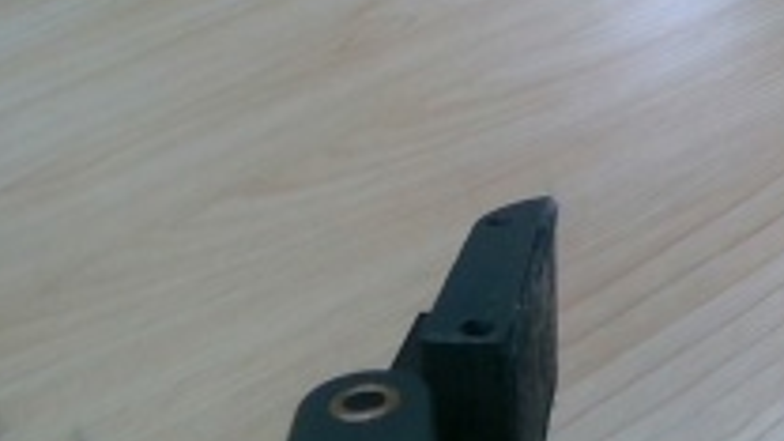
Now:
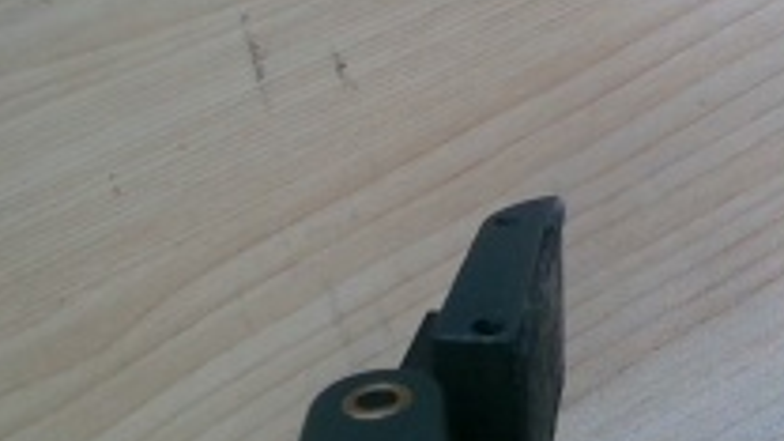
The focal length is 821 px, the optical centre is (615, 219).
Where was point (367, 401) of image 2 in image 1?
on the gripper
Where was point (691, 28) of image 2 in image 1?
hidden
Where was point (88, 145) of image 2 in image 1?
out of view
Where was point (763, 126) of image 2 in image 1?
out of view
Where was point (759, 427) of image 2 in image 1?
out of view
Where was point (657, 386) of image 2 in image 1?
out of view
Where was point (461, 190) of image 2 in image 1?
out of view
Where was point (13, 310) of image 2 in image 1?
out of view
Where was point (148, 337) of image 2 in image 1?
out of view
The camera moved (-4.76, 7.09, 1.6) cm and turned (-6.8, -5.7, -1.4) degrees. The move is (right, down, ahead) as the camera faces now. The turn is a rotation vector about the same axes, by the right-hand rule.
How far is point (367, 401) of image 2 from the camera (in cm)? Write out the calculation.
In image 1: it moves with the camera, so can't triangulate
Depth by eye: about 7.2 cm
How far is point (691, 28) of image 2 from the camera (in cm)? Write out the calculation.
In image 1: hidden, so can't triangulate
Depth by eye: about 20.5 cm
